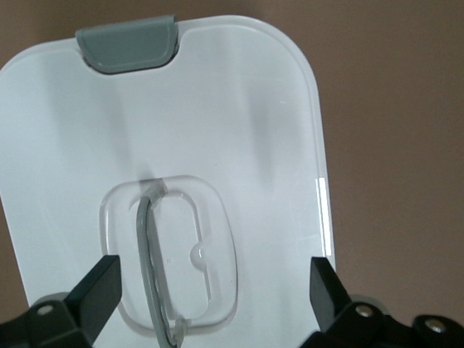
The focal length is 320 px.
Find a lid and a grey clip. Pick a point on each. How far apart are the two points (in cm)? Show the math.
Lid: pixel (242, 115), depth: about 21.4 cm
Grey clip: pixel (129, 43), depth: about 20.4 cm
Gap in the image plane: about 8.5 cm
Depth gap = 21.4 - 20.4 = 1.0 cm
Straight-line distance = sqrt(gap in the image plane^2 + depth gap^2) = sqrt(8.5^2 + 1.0^2) = 8.6 cm
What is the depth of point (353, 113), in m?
0.363
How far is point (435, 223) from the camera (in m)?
0.380
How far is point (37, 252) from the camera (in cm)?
24.3
